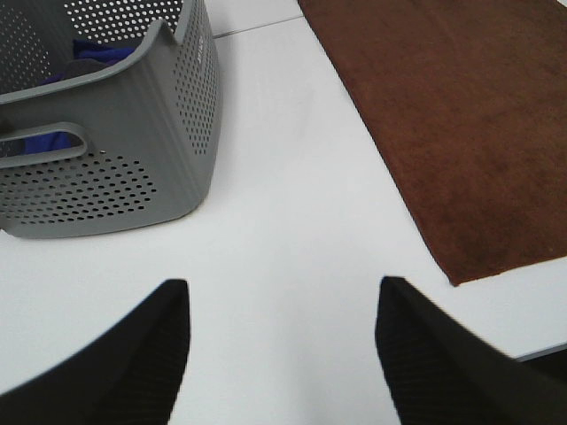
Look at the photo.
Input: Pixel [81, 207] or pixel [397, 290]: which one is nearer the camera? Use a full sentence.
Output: From the camera's viewpoint, the closer of pixel [81, 207] and pixel [397, 290] is pixel [397, 290].
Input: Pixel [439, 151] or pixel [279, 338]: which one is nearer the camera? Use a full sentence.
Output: From the camera's viewpoint, the closer of pixel [439, 151] and pixel [279, 338] is pixel [279, 338].
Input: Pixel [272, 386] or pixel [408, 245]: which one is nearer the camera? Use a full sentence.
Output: From the camera's viewpoint, the closer of pixel [272, 386] and pixel [408, 245] is pixel [272, 386].
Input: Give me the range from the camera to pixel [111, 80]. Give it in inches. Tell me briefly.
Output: The camera's distance to pixel [111, 80] comes out to 12.6 in.
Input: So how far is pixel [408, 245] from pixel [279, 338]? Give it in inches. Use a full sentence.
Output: Pixel [279, 338] lies at a distance from pixel [408, 245] of about 5.8 in.
